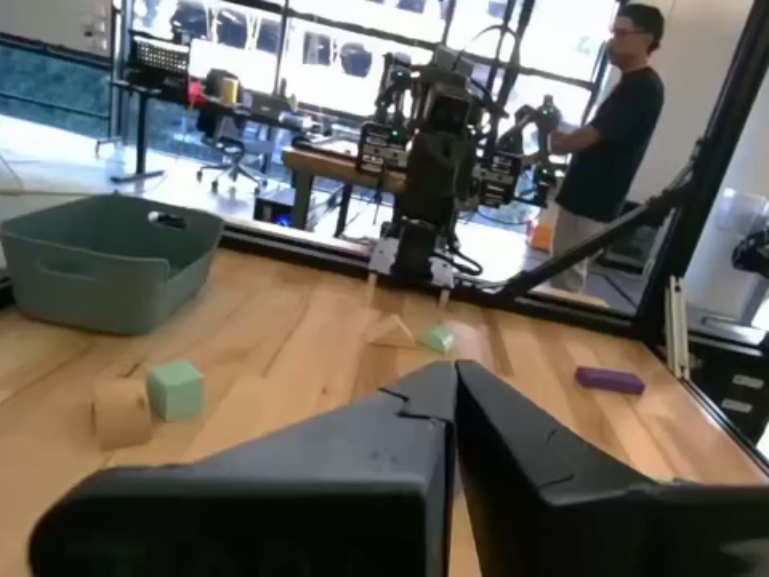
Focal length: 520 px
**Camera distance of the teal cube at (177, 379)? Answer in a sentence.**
Seen from the camera, the teal cube at (177, 379) lies at a depth of 37.3 cm.

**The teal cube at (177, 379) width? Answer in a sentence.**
The width across the teal cube at (177, 379) works out to 3.9 cm.

